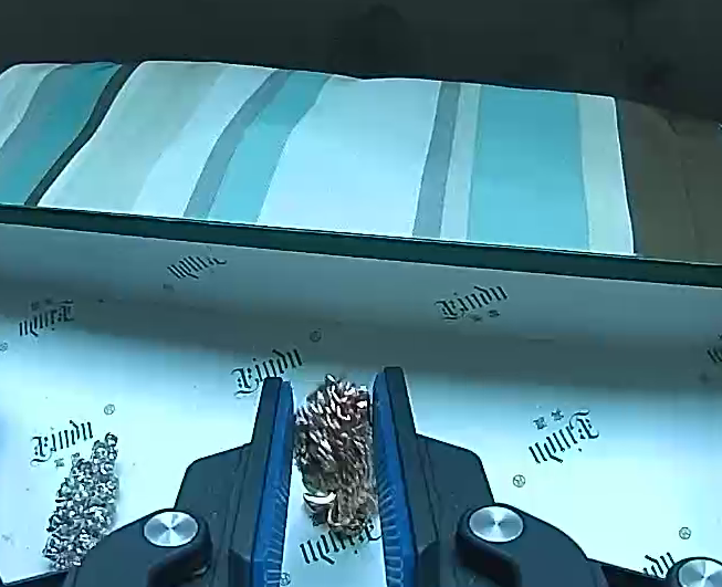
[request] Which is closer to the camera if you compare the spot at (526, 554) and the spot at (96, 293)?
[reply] The spot at (526, 554)
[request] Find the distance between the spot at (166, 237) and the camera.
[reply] About 16.5 centimeters
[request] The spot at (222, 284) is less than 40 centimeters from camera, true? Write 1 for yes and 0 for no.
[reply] 1
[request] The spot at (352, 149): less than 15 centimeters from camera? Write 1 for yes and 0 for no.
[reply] 0
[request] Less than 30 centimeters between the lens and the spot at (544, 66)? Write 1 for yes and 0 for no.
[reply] 0
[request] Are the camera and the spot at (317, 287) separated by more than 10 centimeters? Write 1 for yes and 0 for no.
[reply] 1
